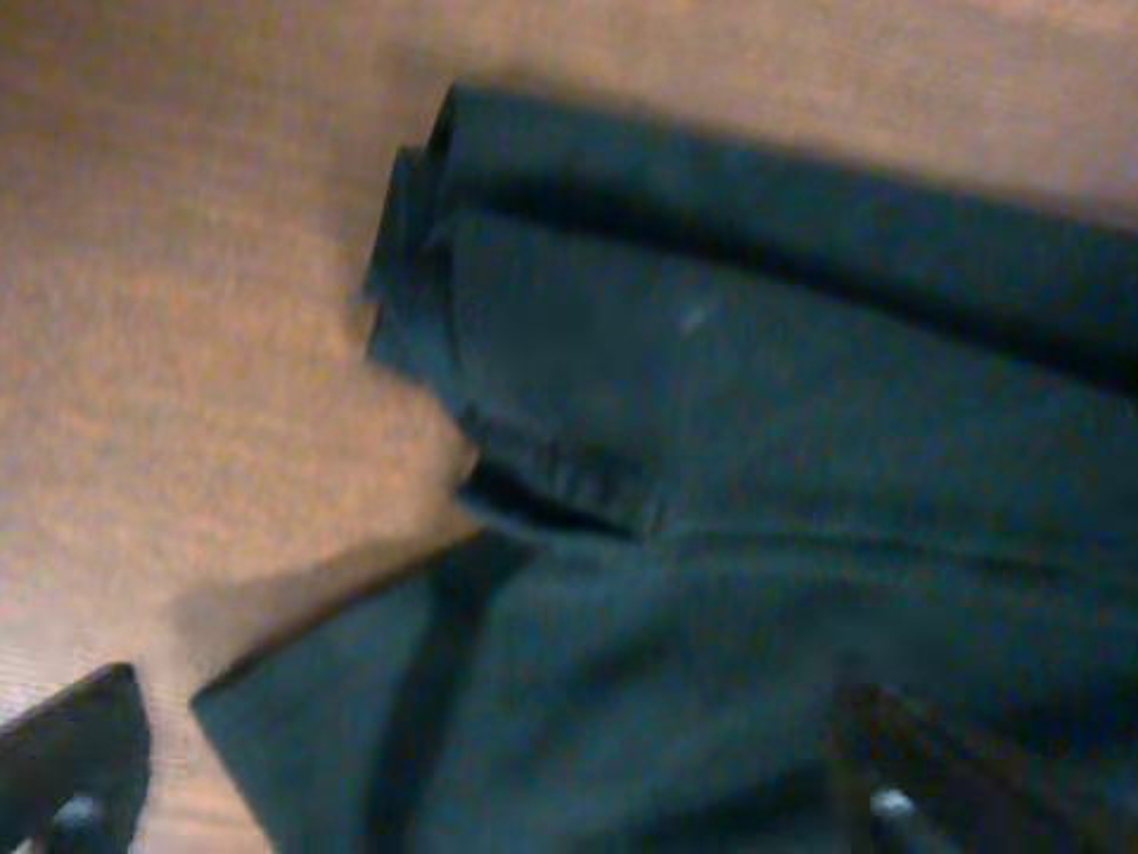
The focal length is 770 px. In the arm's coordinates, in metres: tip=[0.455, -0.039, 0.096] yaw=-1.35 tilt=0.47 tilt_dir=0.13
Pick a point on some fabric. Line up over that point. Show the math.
Fabric: pixel (847, 399)
Going straight down, the gripper lands at: (472, 565)
Error right in the image ~ 0.098 m
Error up in the image ~ 0.043 m
Image right, in the arm's axes = (cos(yaw), sin(yaw)) = (cos(-1.35), sin(-1.35)) = (0.219, -0.976)
Image up, in the arm's axes = (-sin(yaw), cos(yaw)) = (0.976, 0.219)
Move = error right * image right + error up * image up = 0.098 * (0.219, -0.976) + 0.043 * (0.976, 0.219) = (0.063, -0.086) m
Goal = tip + move = (0.455, -0.039) + (0.063, -0.086) = (0.518, -0.125) m
Distance to move = sqrt(0.063**2 + (-0.086)**2) = 0.107 m
Lined up before the move (within 0.02 m)? 0.107 >= 0.02, so no
